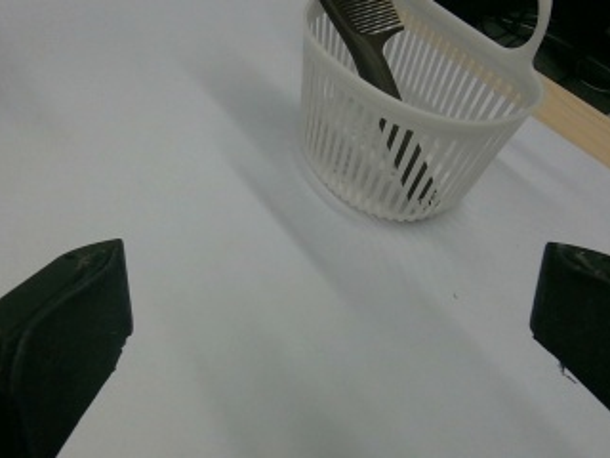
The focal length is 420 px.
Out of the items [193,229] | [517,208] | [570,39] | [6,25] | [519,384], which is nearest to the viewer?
[519,384]

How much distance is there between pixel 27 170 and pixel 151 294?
0.428 feet

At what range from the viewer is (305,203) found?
0.28 m

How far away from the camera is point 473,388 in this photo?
21.9cm

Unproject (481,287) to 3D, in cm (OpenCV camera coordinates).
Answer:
(10.7, 3.5, 25.3)

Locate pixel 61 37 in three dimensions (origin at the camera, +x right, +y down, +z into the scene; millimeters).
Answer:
(-211, -167, 352)

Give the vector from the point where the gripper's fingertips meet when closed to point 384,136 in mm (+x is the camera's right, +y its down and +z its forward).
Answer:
(34, -54, 101)

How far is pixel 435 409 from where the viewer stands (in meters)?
0.21

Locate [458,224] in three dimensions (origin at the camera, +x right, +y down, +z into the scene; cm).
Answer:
(10.2, -0.3, 27.8)

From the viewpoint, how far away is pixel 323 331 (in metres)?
0.23

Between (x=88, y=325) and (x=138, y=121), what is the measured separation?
269mm

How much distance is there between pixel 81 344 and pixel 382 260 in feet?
0.68

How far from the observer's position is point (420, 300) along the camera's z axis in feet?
0.80

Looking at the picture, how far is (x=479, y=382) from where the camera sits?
0.725 feet

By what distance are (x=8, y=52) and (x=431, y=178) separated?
0.35m

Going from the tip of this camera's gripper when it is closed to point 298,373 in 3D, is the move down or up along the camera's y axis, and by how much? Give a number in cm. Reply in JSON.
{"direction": "down", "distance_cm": 6.8}

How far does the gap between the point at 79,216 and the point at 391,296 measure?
0.20m

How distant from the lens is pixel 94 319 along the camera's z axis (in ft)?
0.23

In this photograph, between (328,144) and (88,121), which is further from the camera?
(88,121)

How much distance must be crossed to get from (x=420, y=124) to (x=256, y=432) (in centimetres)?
16.7

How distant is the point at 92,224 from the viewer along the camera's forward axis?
0.25 meters

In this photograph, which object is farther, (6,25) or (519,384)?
(6,25)

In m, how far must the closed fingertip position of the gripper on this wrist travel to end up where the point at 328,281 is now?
0.14

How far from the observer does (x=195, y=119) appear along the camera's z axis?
312 millimetres

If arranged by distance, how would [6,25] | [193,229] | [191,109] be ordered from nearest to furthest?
1. [193,229]
2. [191,109]
3. [6,25]

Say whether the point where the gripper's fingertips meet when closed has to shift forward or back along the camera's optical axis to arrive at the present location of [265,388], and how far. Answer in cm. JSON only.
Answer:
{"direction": "forward", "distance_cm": 9.7}

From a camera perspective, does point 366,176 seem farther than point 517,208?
No
